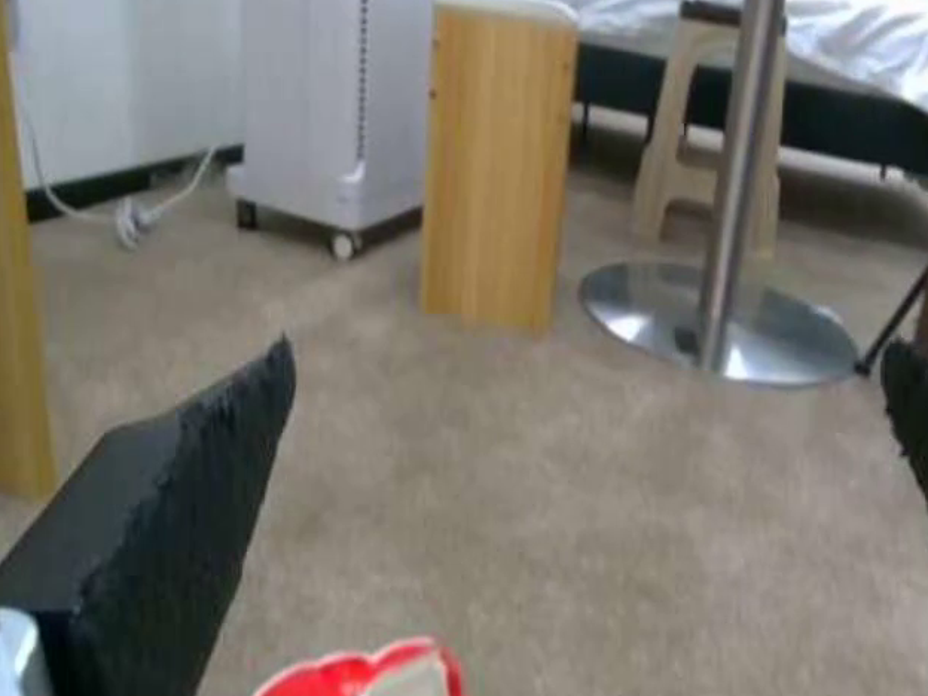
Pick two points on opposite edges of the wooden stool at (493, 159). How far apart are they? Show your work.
Real size ~ 23.5 cm
Opposite edges: (429, 154), (567, 165)
Apparent size = sqrt((567 - 429)**2 + (165 - 154)**2) = 138 px
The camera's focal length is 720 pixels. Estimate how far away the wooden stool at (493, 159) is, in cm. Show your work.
Depth = focal length * real size / apparent size = 720 * 23.5 / 138 = 122.6 cm
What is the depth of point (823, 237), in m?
2.211
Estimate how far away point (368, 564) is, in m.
0.730
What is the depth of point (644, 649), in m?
0.682
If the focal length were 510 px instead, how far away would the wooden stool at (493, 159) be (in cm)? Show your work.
Depth = focal length * real size / apparent size = 510 * 23.5 / 138 = 86.8 cm
